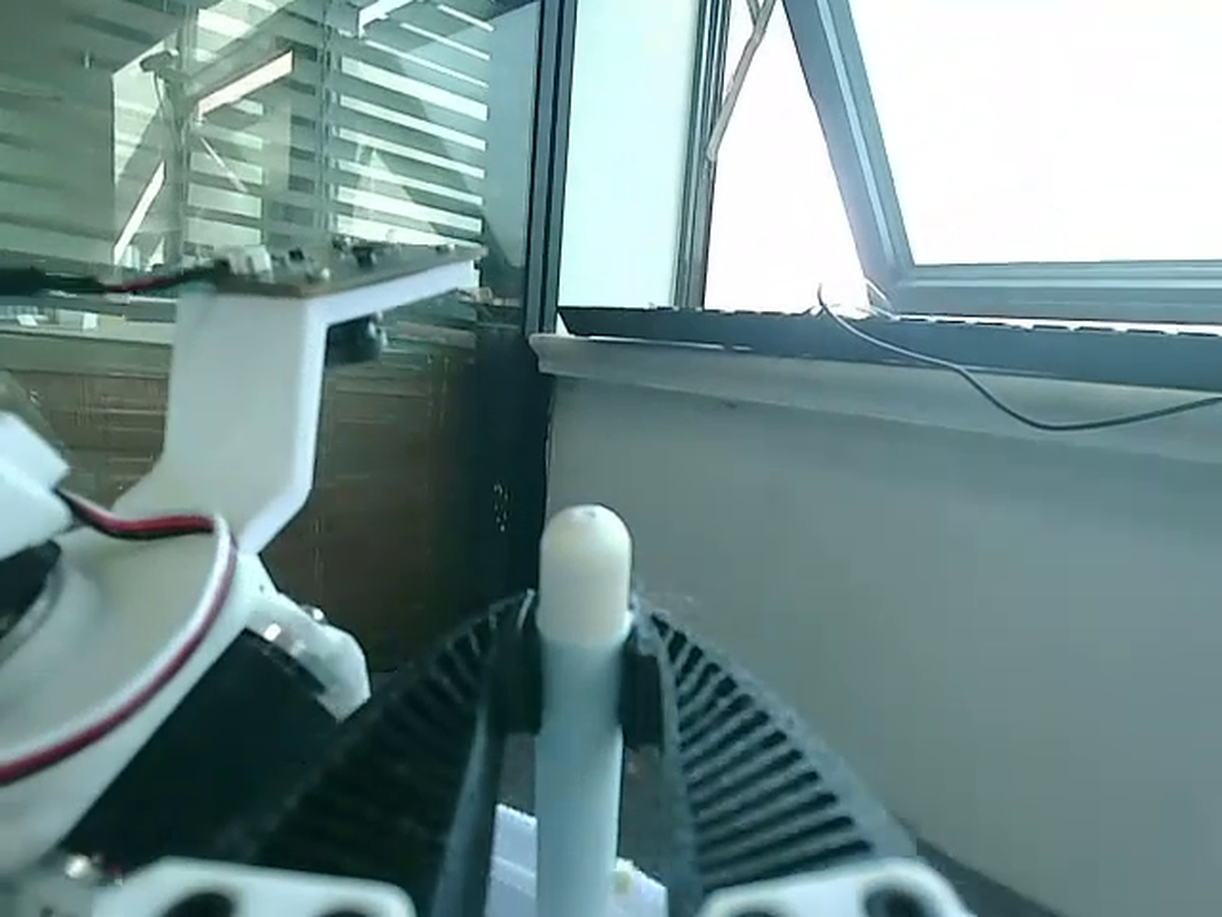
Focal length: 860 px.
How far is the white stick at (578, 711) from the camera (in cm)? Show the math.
True size ≈ 1.1 cm
Opposite edges: (544, 710), (618, 713)
Apparent size = sqrt((618 - 544)^2 + (713 - 710)^2) = 74 px
Depth = focal length * true size / apparent size = 860 * 1.1 / 74 = 12.8 cm
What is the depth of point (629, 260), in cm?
85.2
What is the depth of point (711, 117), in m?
0.89
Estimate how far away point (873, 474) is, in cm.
51.5
